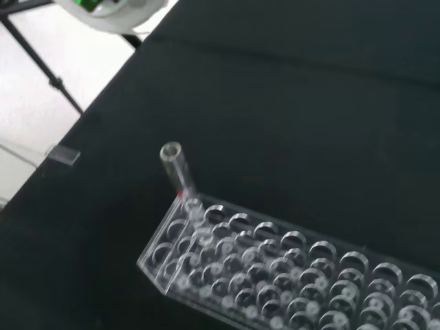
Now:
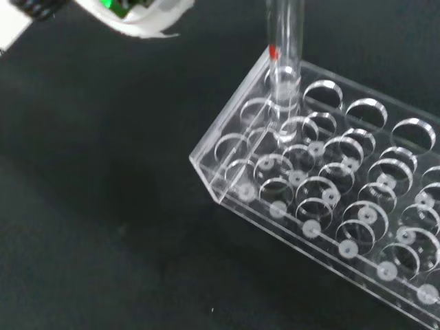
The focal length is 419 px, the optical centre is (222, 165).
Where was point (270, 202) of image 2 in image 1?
[199, 287]
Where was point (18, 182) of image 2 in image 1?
[21, 299]
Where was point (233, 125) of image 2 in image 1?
[164, 237]
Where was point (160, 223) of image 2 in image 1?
[124, 314]
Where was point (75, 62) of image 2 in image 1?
[60, 207]
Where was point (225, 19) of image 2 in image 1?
[163, 167]
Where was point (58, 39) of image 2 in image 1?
[47, 192]
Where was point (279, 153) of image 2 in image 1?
[203, 253]
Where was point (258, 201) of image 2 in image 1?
[192, 288]
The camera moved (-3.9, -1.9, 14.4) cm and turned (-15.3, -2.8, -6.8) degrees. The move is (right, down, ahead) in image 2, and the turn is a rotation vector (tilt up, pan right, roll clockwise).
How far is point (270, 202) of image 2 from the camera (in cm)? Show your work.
In image 1: (199, 287)
Lens distortion: small
Without the rotation = (199, 287) rotated by (15.3, 2.8, 6.8) degrees = (213, 170)
Disparity in x = 213 - 270 = -57 px
Pixels from centre = 213 - 222 = -9 px
Depth = (focal length × move right - pixels from centre × move ahead) / disparity = (419 × (-3.9) - (-9) × 14.4) / (-57) = (-1634.1 - (-129.6)) / (-57) = -1504.5 / (-57) = 26.4 cm
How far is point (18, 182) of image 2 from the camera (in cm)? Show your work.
In image 1: (21, 299)
Lens distortion: small
Without the rotation = (21, 299) rotated by (15.3, 2.8, 6.8) degrees = (46, 160)
Disparity in x = 46 - 18 = 28 px
Pixels from centre = 46 - 222 = -176 px
Depth = (focal length × move right - pixels from centre × move ahead) / disparity = (419 × (-3.9) - (-176) × 14.4) / 28 = (-1634.1 - (-2534.4)) / 28 = 900.3 / 28 = 32.2 cm
